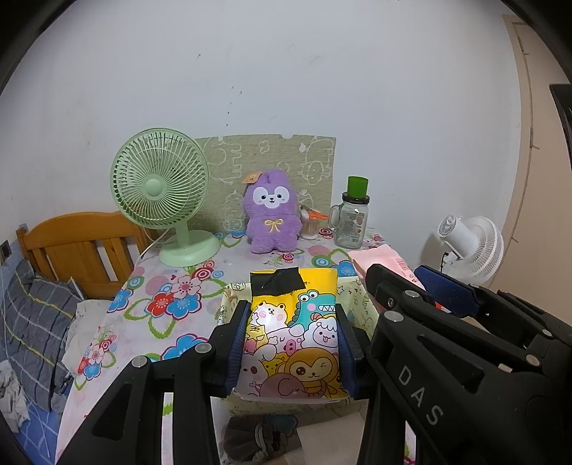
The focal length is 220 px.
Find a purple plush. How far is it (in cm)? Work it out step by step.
Pixel: (275, 225)
Edges: (247, 214), (296, 209)
Size in the image = sqrt((296 - 247)**2 + (214 - 209)**2) = 49 px
Actual size ~ 12.3 cm
Distance from the camera = focal length * actual size / size in the image = 220 * 12.3 / 49 = 55.2 cm
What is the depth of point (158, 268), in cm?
47.8
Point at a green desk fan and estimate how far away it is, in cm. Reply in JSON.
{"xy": [159, 170], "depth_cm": 33.8}
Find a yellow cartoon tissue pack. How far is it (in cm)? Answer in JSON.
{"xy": [290, 356], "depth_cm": 9.1}
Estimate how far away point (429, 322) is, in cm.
6.4
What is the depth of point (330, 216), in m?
0.64
